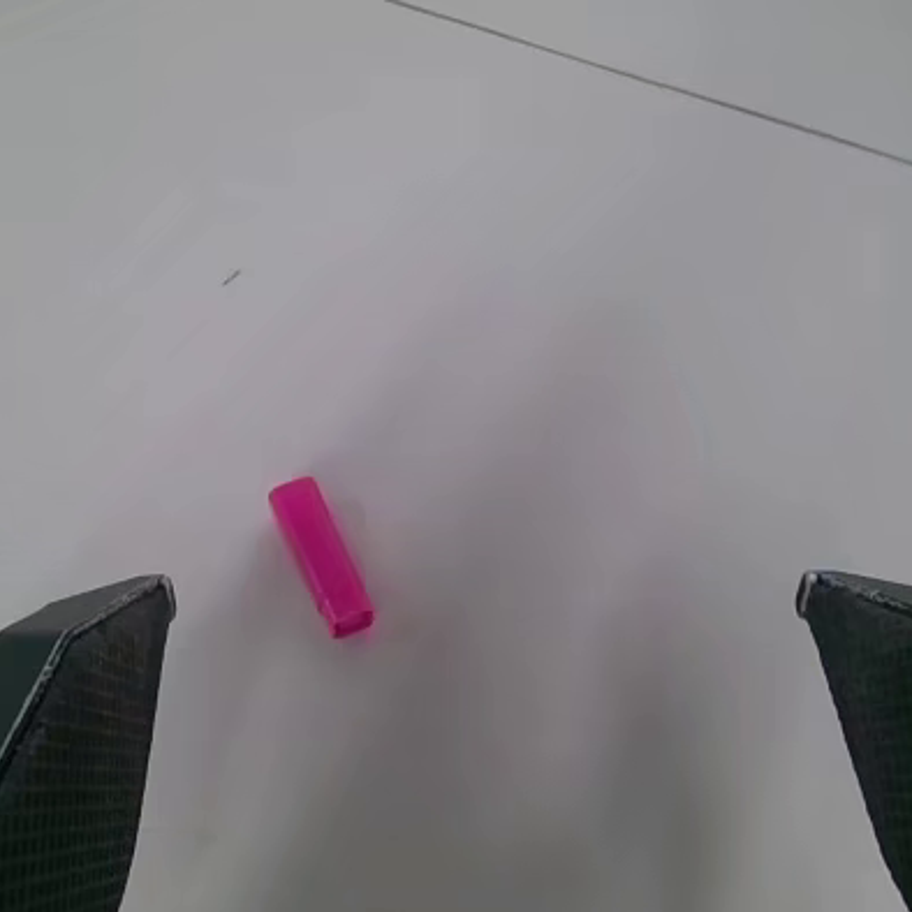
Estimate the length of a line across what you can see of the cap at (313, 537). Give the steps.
True size ≈ 3.0 cm
Opposite edges: (286, 482), (358, 630)
Apparent size = sqrt((358 - 286)^2 + (630 - 482)^2) = 165 px
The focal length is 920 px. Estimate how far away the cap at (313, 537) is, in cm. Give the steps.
Distance from the camera = focal length * true size / apparent size = 920 * 3.0 / 165 = 16.7 cm
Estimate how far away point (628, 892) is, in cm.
14.1
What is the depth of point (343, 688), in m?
0.160
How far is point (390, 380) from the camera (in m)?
0.195
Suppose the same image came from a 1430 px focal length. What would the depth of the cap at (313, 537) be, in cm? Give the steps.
Distance from the camera = focal length * true size / apparent size = 1430 * 3.0 / 165 = 26.0 cm
